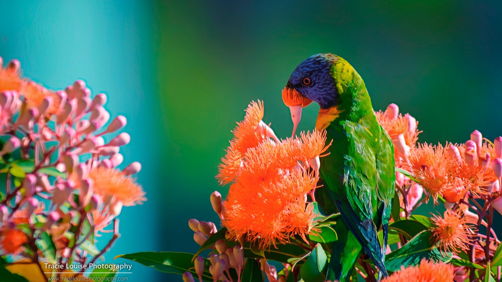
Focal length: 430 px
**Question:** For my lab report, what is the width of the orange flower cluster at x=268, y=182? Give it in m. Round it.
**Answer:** 0.07 m

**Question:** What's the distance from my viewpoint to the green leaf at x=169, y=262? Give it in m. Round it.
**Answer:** 0.33 m

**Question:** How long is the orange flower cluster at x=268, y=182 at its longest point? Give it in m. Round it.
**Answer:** 0.09 m

